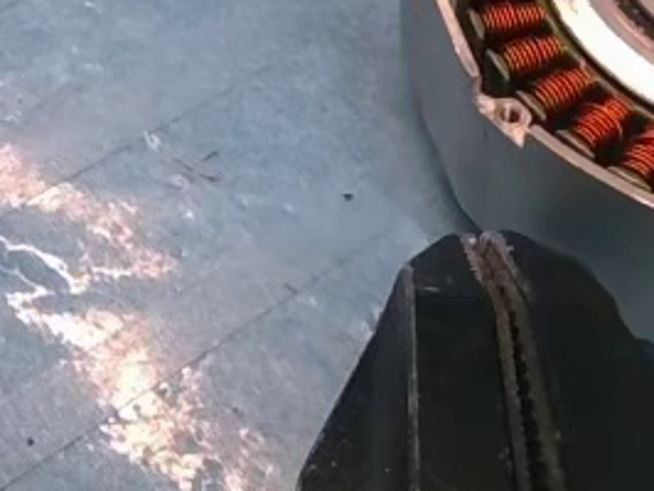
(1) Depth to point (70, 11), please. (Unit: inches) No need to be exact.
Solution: Somewhere near 6 in.
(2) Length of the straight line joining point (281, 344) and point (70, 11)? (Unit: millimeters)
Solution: Looks like 67 mm.
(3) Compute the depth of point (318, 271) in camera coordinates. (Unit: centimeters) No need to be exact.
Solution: The depth is 13 cm.
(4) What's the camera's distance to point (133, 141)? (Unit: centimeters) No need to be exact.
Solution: Roughly 14 cm from the viewpoint.
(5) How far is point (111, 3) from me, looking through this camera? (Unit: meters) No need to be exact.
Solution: Maybe 0.15 m.
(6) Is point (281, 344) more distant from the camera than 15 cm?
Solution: No.
